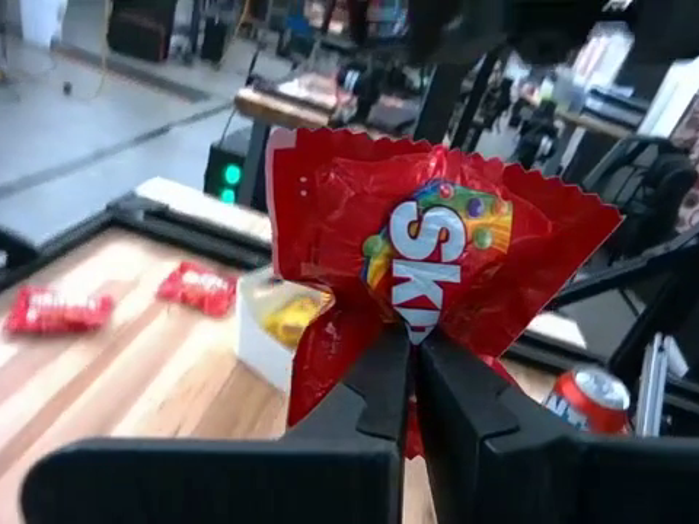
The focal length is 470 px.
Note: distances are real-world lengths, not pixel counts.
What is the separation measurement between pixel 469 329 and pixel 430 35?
14.6 cm

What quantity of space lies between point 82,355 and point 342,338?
16.72 inches

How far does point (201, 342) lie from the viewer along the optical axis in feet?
1.671

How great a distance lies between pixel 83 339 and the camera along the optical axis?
0.468 meters

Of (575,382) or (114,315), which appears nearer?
(575,382)

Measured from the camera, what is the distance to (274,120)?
1.609m

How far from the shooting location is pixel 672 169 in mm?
1738

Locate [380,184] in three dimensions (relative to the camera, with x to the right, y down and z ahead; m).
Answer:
(0.007, -0.018, 0.108)

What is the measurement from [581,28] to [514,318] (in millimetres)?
166

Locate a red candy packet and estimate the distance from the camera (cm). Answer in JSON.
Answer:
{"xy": [433, 277], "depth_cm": 10.2}

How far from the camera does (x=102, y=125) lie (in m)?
3.384

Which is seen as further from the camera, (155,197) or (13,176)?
(13,176)

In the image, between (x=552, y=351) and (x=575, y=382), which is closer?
(x=575, y=382)

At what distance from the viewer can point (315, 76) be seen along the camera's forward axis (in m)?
2.253

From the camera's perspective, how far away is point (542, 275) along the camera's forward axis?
11.2 centimetres

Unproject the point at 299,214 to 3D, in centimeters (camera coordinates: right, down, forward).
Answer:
(-1.2, -1.1, 11.1)

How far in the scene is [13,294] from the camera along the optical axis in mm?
491

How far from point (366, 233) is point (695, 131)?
3928 millimetres
